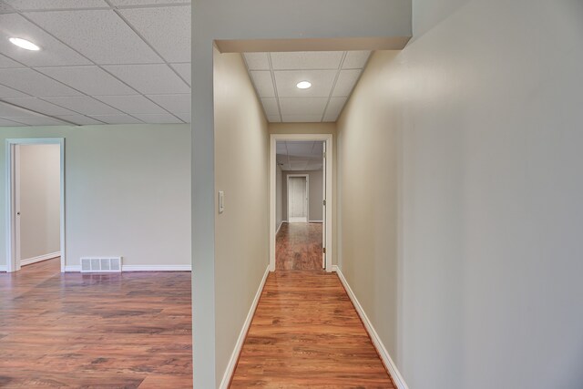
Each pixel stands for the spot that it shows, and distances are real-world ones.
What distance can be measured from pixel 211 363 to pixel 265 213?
239 cm

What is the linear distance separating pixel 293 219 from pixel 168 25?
1063cm

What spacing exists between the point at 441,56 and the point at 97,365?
9.08ft

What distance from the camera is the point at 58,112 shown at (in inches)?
130

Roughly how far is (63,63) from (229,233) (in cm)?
198

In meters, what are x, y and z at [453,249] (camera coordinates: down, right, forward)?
(0.21, 0.64, 1.00)

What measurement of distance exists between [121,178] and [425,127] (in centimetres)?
427

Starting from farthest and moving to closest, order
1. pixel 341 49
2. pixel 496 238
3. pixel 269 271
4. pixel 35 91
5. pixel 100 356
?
1. pixel 269 271
2. pixel 35 91
3. pixel 100 356
4. pixel 341 49
5. pixel 496 238

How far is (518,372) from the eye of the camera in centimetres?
72

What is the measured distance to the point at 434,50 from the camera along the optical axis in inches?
44.9

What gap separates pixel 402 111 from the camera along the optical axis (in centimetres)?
147

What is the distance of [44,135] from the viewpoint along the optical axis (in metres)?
3.98

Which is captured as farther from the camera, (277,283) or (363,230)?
(277,283)

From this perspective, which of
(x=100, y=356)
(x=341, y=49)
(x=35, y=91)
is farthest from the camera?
(x=35, y=91)

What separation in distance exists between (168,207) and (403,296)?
11.8 ft

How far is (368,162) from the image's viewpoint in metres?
2.15

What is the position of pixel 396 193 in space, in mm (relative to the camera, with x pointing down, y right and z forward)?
(-5, 632, 1536)

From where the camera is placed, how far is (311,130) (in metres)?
3.91

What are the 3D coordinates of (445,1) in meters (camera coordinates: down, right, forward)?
(-0.80, 0.64, 1.06)

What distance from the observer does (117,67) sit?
7.09 ft

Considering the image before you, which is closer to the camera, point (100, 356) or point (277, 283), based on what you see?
point (100, 356)

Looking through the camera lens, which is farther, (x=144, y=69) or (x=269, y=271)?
(x=269, y=271)

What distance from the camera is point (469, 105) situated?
0.90 meters
